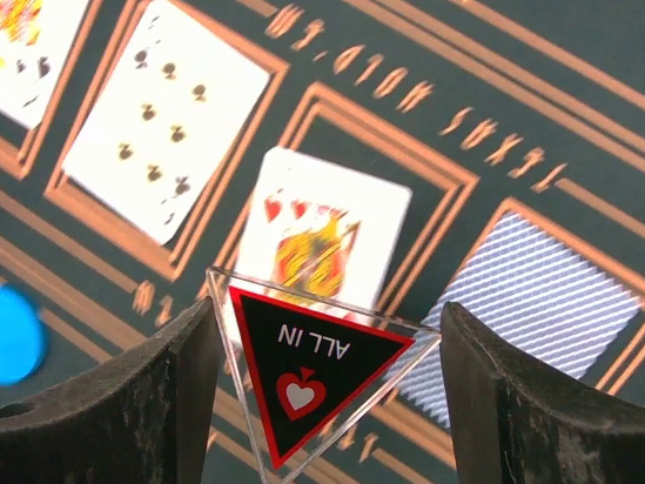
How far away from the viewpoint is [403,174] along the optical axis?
0.679ft

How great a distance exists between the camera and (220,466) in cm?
24.6

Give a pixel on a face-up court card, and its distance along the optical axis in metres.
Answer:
[322,214], 0.218 metres

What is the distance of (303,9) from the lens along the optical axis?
21.0cm

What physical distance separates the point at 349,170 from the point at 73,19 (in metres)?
0.145

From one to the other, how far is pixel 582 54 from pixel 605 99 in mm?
19

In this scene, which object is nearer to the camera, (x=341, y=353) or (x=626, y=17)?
(x=341, y=353)

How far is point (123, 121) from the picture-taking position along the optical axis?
237 millimetres

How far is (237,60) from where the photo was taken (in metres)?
0.219

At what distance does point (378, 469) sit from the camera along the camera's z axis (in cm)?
22.5

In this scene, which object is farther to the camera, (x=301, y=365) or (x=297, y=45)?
(x=297, y=45)

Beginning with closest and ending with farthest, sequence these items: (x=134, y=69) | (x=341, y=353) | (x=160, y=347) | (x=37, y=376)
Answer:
(x=160, y=347)
(x=341, y=353)
(x=134, y=69)
(x=37, y=376)

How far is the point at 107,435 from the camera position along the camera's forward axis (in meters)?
0.078

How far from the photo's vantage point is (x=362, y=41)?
0.673ft

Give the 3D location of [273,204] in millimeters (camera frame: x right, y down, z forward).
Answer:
(-21, -16, 223)

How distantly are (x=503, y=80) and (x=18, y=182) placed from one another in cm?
22.9

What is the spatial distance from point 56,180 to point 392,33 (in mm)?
170

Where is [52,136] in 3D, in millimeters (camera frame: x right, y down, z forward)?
(-127, -50, 248)

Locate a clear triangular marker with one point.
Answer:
[317,391]

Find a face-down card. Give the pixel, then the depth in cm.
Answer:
[538, 309], 19.9 cm
